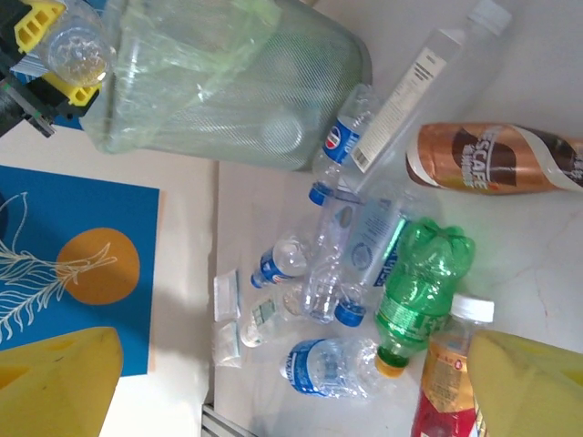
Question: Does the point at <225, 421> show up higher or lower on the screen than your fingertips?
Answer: Lower

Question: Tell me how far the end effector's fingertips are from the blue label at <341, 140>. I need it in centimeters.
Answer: About 34.8 cm

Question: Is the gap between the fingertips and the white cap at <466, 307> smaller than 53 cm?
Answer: Yep

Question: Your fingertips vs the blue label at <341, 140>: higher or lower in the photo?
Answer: Lower

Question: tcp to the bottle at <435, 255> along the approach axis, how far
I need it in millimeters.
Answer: About 181 mm

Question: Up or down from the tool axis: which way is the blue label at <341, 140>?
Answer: Down

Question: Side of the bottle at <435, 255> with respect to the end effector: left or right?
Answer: Right

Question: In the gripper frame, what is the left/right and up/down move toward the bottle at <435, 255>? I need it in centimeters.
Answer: Right by 11.7 cm, down by 8.7 cm

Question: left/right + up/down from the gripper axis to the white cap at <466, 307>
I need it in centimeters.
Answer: Right by 13.6 cm, down by 11.5 cm

